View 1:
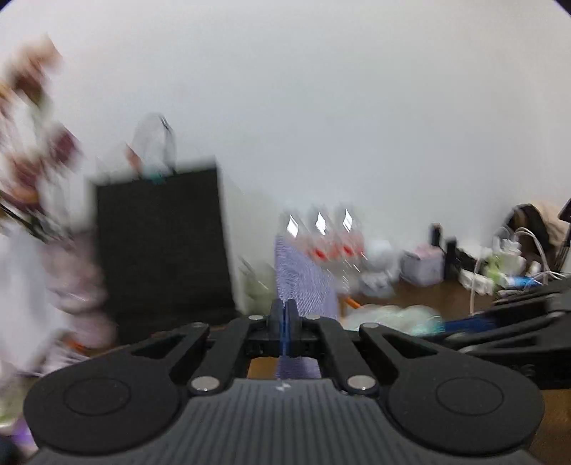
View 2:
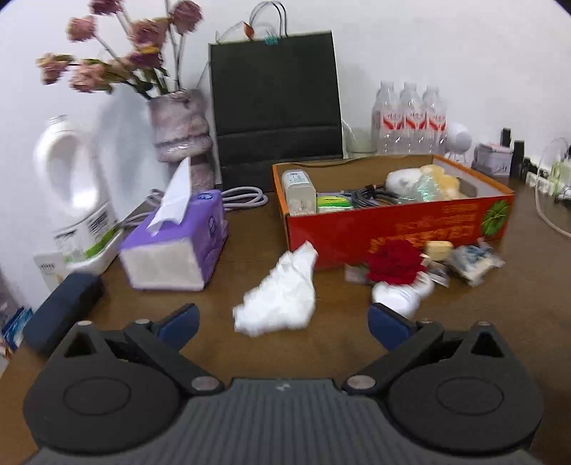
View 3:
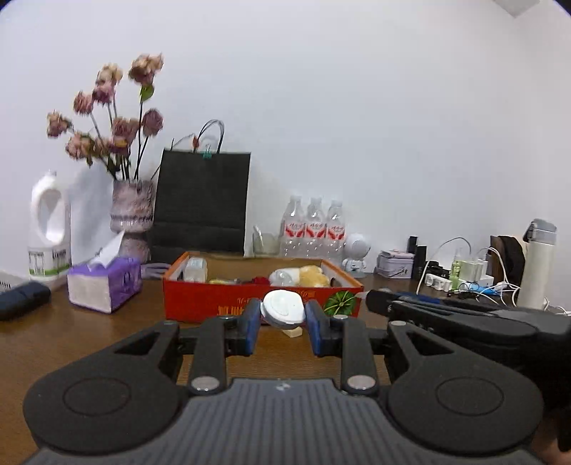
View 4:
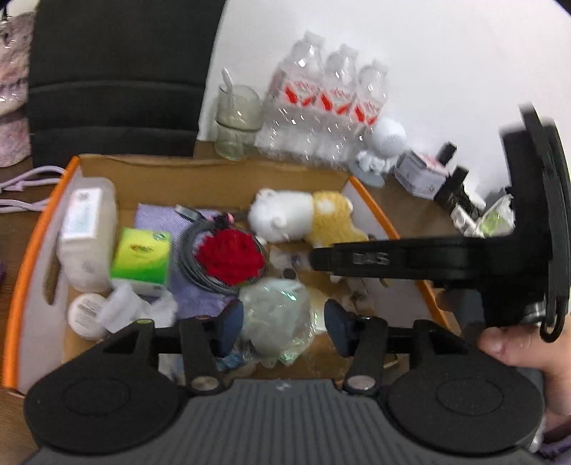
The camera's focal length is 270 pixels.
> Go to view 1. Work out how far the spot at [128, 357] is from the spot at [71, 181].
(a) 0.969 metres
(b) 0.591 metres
b
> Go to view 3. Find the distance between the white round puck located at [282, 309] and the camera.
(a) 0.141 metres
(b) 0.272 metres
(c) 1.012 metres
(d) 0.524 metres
a
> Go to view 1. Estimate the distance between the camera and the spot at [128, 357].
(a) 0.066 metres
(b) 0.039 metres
a
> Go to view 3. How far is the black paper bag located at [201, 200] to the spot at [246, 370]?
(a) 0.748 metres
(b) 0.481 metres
b
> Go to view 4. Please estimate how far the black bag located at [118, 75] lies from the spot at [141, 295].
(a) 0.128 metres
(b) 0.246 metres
b
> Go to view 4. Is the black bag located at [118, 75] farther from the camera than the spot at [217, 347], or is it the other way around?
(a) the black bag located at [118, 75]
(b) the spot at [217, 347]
a
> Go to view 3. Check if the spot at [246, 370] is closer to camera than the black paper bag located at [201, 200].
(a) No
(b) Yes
b
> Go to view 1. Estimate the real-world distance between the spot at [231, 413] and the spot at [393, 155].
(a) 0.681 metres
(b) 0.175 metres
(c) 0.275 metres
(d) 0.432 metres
a
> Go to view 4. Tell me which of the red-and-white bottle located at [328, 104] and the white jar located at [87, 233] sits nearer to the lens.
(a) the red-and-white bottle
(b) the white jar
b
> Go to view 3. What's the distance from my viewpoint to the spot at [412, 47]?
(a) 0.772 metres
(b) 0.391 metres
a
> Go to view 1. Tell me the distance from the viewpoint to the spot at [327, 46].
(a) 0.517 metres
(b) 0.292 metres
a
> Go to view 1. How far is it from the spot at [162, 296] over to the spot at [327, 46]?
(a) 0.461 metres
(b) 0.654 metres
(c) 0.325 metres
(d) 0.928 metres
b
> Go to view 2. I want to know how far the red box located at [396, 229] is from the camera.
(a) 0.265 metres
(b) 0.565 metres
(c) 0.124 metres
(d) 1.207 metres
a
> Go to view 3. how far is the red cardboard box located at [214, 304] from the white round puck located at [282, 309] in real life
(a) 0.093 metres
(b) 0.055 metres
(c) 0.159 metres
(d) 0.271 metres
d
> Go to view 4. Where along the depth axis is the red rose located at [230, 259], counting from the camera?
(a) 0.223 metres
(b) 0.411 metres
a
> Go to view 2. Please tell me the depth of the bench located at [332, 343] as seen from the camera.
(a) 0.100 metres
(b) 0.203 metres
b
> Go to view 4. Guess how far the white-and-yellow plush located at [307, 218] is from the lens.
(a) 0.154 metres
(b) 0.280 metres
b
